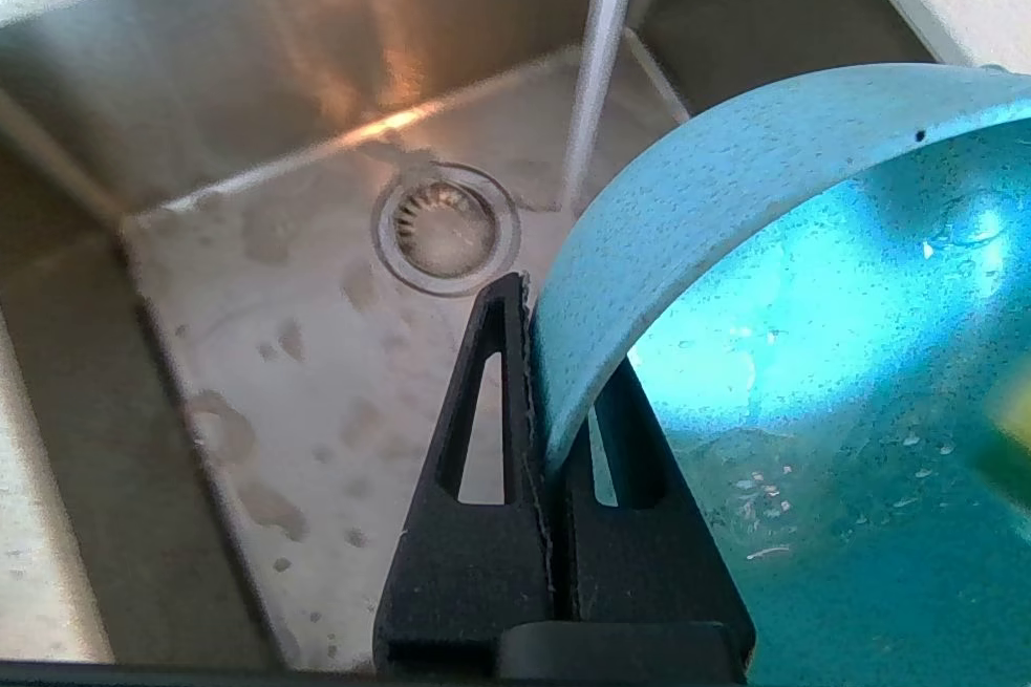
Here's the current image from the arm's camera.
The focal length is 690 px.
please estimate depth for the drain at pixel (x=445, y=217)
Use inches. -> ~22.0 inches
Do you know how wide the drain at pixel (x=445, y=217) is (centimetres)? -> ~11.7 centimetres
